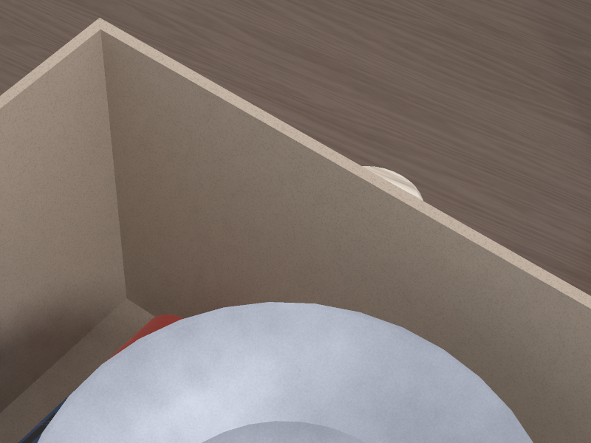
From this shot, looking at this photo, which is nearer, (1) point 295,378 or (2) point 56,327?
(1) point 295,378

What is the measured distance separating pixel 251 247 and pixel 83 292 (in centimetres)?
13.0

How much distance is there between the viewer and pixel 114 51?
101.9cm

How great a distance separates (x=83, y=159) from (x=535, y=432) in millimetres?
283

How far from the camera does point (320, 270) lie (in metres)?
1.019

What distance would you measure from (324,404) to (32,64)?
179.2cm

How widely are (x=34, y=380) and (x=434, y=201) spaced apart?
139.6 centimetres

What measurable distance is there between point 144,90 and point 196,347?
166 mm

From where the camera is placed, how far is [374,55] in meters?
2.665

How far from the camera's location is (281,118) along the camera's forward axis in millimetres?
2585

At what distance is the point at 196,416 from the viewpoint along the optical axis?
3.001 feet

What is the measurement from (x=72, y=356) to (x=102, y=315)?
32mm

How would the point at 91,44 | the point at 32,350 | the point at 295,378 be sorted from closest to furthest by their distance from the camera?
the point at 295,378
the point at 91,44
the point at 32,350

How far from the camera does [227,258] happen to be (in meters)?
1.071

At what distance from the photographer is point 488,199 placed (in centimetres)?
248.9

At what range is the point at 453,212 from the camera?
2.475 metres

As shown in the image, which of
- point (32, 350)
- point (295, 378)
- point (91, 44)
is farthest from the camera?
point (32, 350)

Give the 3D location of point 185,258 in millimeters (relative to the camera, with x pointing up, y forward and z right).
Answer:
(-20, 1102, -62)

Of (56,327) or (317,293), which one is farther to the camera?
(56,327)

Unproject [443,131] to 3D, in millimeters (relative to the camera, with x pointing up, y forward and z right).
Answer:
(117, 2569, 193)

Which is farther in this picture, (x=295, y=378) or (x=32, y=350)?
(x=32, y=350)

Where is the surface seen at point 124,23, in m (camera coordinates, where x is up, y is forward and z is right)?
(0.272, 2.707, -0.234)

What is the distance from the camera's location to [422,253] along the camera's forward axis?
95.0 cm
